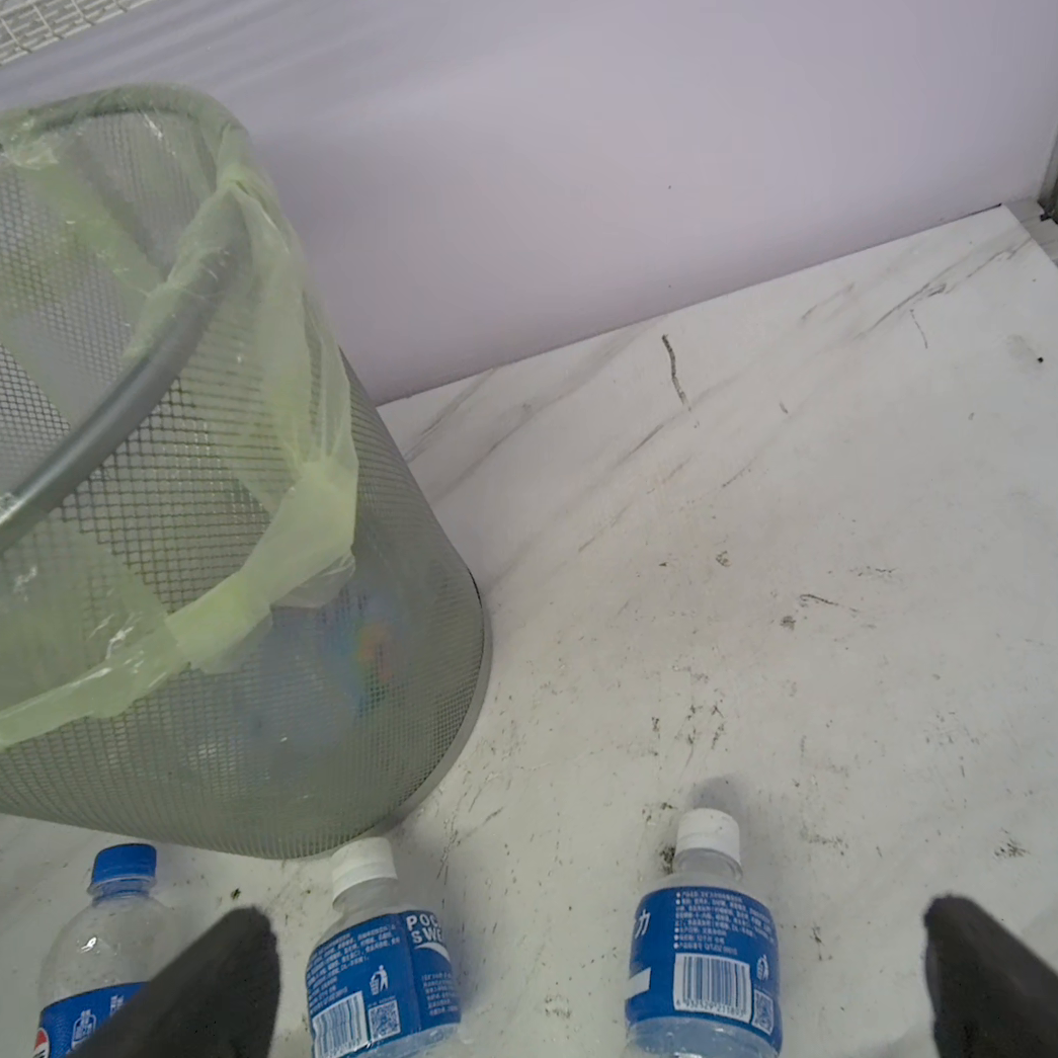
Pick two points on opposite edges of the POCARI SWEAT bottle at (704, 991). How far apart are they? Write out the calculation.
Physical size ≈ 5.9 cm
Opposite edges: (629, 991), (780, 991)
Size in the image = 780 - 629 = 151 px
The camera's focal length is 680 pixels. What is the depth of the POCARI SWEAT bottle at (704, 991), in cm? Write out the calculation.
Depth = focal length · physical size / size in the image = 680 · 5.9 / 151 = 26.6 cm
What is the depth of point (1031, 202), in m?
0.543
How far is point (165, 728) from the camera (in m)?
0.233
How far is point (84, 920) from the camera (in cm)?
35.6
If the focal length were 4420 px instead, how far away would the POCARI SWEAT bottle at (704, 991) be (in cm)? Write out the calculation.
Depth = focal length · physical size / size in the image = 4420 · 5.9 / 151 = 172.7 cm
